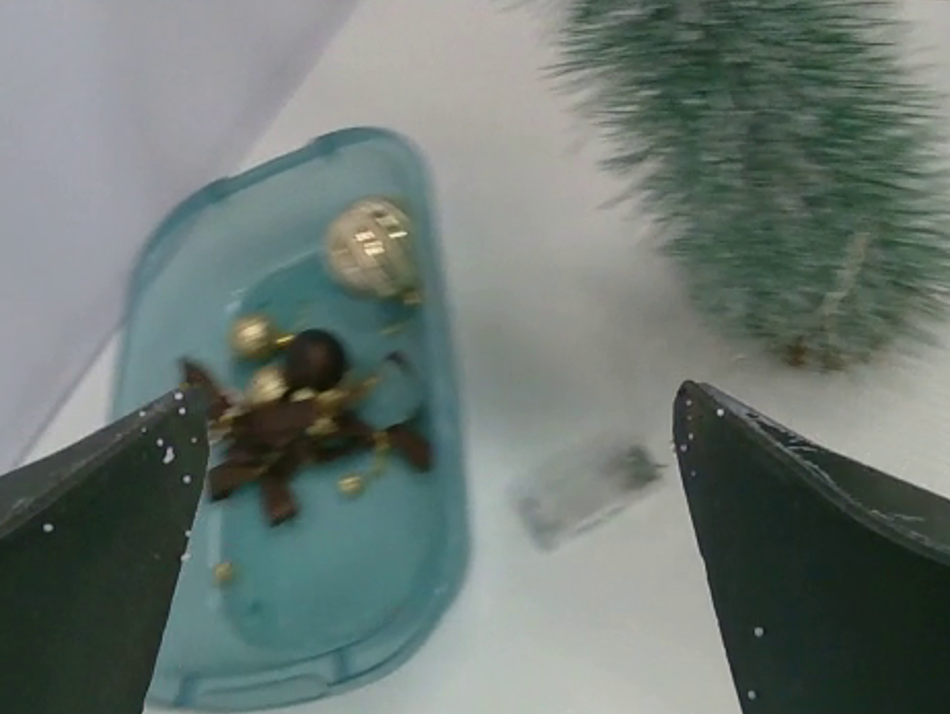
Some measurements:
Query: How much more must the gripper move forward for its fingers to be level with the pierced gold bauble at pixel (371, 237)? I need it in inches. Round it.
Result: 12
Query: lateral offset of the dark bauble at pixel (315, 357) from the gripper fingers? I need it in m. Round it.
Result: 0.09 left
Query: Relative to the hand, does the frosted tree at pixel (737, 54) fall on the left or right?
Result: right
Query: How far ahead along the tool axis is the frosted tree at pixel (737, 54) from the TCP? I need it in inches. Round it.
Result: 6
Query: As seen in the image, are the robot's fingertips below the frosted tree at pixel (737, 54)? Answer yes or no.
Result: Yes
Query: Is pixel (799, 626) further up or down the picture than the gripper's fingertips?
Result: Down
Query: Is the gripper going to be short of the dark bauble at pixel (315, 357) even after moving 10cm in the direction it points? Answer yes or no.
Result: Yes
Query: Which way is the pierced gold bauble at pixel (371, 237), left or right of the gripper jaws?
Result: left
